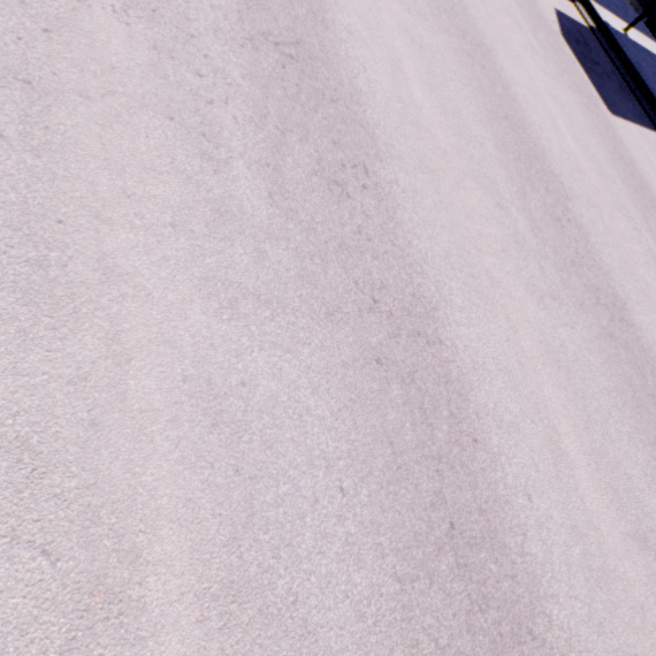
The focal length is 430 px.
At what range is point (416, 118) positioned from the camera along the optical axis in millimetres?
5302

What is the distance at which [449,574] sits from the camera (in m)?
3.02

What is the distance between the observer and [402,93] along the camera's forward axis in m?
5.40

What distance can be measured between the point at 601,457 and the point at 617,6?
17.8 metres

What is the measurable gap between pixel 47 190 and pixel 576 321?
17.9 ft

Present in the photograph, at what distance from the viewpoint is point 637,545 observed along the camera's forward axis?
4.13 meters

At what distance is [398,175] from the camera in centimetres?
462

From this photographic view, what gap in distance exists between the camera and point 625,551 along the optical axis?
4007mm

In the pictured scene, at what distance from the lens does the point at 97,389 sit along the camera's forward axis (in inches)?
93.2

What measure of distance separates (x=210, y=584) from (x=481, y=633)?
6.26ft

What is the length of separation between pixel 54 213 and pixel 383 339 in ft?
8.19

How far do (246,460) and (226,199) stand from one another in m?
1.97

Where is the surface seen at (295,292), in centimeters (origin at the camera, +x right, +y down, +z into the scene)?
(-26, -28, 331)

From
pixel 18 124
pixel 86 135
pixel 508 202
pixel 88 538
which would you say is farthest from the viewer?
pixel 508 202

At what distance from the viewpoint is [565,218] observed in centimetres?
626

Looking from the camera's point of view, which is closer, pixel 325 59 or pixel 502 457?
pixel 502 457

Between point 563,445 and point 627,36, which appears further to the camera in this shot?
point 627,36

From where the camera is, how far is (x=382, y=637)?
2624 mm

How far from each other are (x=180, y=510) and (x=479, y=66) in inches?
307

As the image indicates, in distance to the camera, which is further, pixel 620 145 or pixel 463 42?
pixel 620 145

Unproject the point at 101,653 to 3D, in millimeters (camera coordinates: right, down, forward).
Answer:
(-1024, 1465, 1969)

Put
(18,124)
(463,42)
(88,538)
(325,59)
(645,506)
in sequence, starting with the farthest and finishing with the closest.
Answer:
(463,42) > (325,59) > (645,506) > (18,124) > (88,538)

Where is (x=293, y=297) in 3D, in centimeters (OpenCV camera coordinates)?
(-27, -24, 328)
